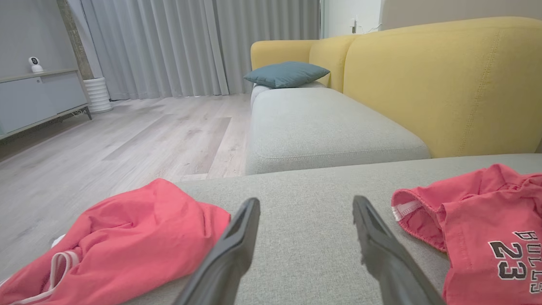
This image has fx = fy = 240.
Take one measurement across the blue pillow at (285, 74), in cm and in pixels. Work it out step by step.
True size ≈ 65.7 cm
Edge pixels: (244, 77), (329, 72)
Apparent size = √((329 − 244)² + (77 − 72)²) = 85 px
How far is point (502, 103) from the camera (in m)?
0.609
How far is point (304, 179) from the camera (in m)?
0.455
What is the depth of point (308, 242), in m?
0.298
